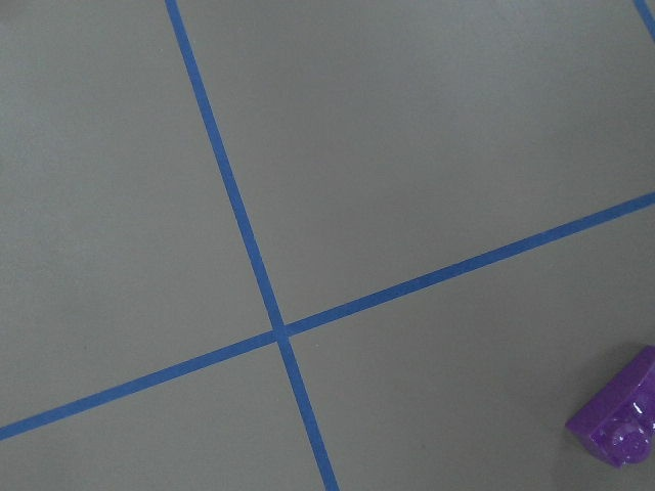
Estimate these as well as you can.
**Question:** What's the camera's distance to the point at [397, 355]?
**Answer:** 15.0 inches

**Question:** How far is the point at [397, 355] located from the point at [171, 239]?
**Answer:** 8.3 inches

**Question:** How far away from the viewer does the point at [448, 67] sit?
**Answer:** 16.4 inches

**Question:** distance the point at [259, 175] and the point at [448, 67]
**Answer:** 7.5 inches

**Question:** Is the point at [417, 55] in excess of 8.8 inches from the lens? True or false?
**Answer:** true

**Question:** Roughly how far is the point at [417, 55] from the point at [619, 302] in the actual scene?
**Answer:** 10.5 inches

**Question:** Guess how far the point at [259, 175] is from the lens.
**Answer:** 16.0 inches

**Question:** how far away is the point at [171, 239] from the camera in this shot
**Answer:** 15.8 inches

